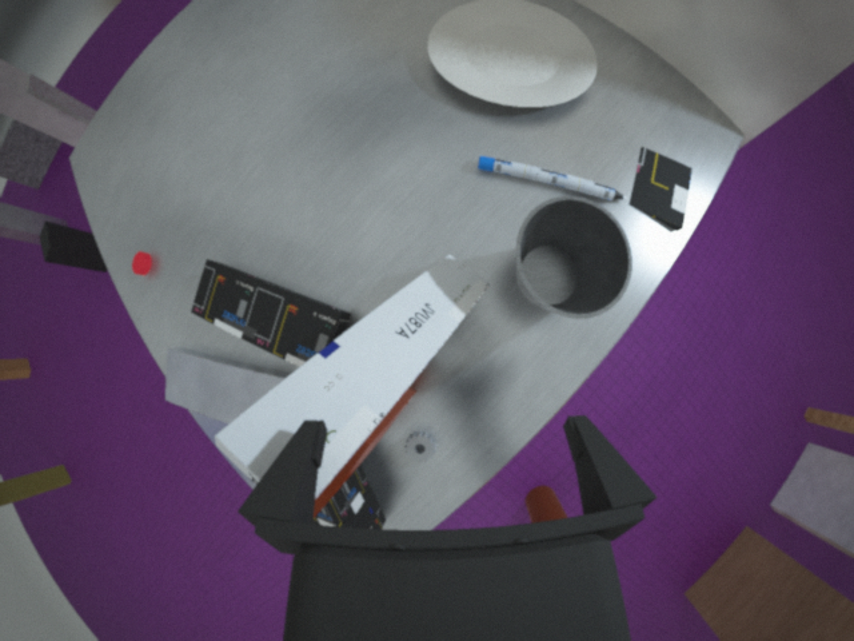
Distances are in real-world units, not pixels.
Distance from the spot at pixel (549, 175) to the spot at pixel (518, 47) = 0.182 m
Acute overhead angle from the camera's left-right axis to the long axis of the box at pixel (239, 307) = 20 degrees
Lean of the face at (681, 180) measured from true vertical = 79 degrees
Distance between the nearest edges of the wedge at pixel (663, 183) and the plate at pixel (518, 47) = 0.084 m
